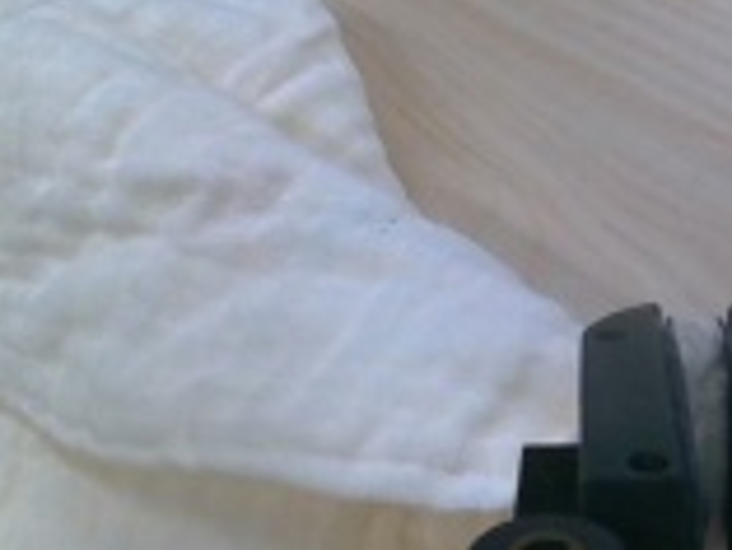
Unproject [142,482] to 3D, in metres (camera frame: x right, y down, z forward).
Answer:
(-0.031, 0.030, 0.155)

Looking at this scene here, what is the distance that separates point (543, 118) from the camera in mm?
196

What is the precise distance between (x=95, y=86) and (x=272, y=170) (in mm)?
32

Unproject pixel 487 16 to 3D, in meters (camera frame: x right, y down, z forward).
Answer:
(0.027, -0.056, 0.221)

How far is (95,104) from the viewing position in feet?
0.550

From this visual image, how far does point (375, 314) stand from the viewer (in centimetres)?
13.9

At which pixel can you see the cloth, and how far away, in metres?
[86, 263], 0.157 metres

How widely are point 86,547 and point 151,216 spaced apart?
4.7cm

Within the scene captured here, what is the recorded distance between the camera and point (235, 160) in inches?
6.24

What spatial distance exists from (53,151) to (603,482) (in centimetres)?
11.6

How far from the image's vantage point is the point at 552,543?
2.77 inches

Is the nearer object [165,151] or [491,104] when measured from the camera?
[165,151]

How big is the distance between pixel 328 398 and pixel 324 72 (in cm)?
8.4

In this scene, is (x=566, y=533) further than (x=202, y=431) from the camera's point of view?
No

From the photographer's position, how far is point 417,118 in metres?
0.207

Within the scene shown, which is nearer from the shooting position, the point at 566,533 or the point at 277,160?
the point at 566,533

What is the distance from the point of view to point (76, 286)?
0.156 meters

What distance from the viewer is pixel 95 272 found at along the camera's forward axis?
0.508ft
